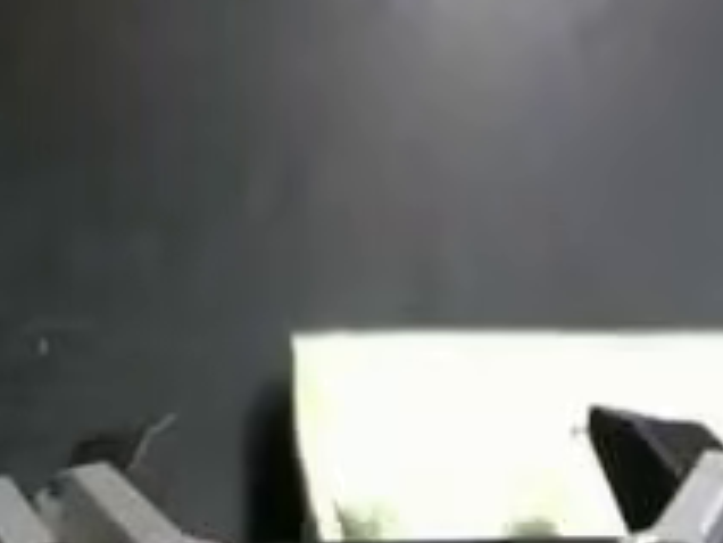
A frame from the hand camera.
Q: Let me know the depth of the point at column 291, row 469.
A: Roughly 0.292 m
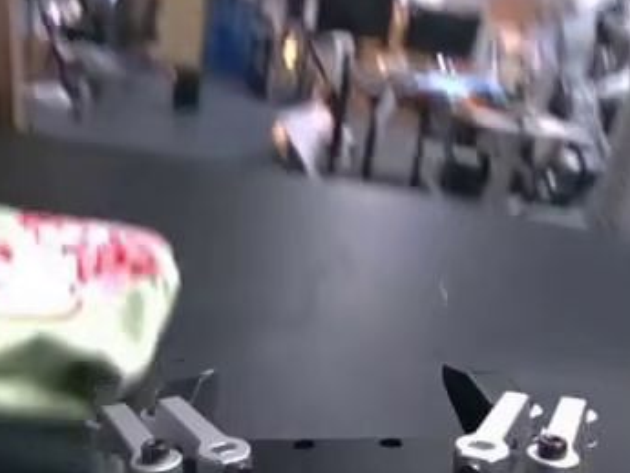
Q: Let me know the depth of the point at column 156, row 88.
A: Roughly 6.070 m
